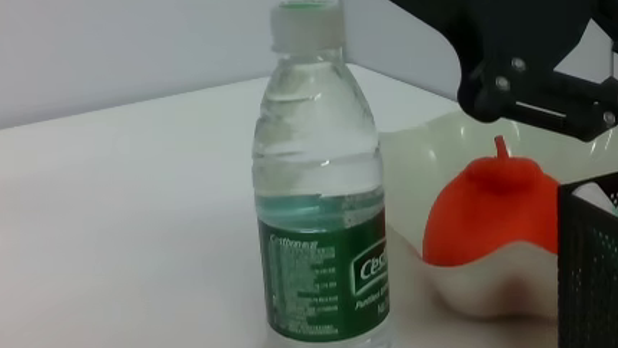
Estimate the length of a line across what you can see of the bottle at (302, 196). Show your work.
Actual span ≈ 5.7 cm
Endpoints: (255, 199), (383, 193)
Apparent span = √((383 - 255)² + (199 - 193)²) = 128 px
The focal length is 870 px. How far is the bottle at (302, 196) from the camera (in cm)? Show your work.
Depth = focal length · actual span / apparent span = 870 · 5.7 / 128 = 38.7 cm
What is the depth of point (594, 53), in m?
0.65
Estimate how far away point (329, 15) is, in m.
0.37
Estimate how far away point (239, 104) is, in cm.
86.1
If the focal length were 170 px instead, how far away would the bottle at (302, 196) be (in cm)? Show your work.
Depth = focal length · actual span / apparent span = 170 · 5.7 / 128 = 7.6 cm
